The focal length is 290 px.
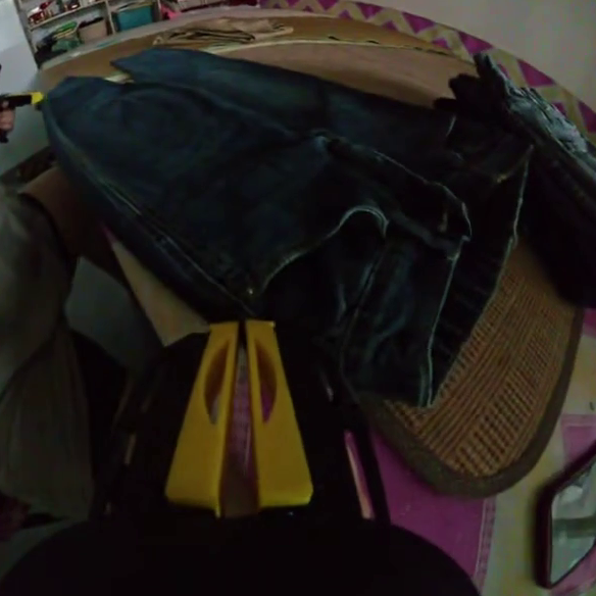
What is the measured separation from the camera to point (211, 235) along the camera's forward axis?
0.804 feet

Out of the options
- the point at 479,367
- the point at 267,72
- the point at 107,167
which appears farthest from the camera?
the point at 267,72

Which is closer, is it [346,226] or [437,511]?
[437,511]

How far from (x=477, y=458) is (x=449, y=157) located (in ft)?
1.193

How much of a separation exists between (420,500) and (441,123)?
19.67 inches

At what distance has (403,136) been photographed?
396 millimetres

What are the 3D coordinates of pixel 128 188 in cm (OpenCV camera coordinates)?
(-19.0, -13.2, 28.5)

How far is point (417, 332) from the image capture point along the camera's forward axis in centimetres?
19.5

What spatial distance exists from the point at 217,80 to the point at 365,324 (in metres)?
0.656

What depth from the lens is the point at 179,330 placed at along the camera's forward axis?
0.757ft

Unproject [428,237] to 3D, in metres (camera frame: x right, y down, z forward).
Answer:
(0.107, -0.050, 0.227)

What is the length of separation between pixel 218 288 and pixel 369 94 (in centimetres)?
51.3

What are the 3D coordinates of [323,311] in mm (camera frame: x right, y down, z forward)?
(18, 9, 207)

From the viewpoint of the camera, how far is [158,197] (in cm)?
27.6

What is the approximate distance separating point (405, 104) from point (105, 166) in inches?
19.62

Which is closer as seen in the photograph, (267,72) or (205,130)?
(205,130)

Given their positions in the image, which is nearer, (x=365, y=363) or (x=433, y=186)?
(x=365, y=363)

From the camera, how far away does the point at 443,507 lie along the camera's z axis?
0.174 meters

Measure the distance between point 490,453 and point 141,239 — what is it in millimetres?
361

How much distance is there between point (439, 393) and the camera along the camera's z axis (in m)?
0.211

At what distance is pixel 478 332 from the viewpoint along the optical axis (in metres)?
0.247

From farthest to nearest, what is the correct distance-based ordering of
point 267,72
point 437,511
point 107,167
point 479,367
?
point 267,72, point 107,167, point 479,367, point 437,511

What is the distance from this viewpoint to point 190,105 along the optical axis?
377mm
